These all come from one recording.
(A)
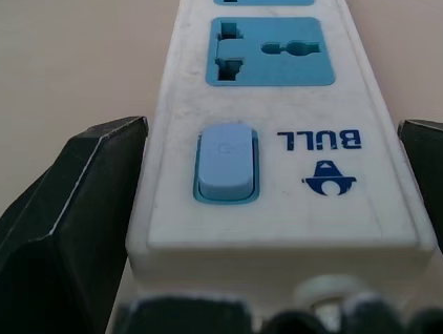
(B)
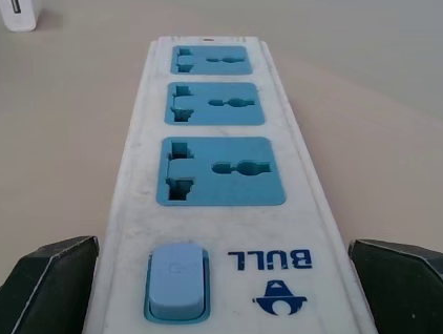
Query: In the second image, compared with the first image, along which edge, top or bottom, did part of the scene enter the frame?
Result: top
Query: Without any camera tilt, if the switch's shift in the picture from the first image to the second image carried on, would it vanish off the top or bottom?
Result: bottom
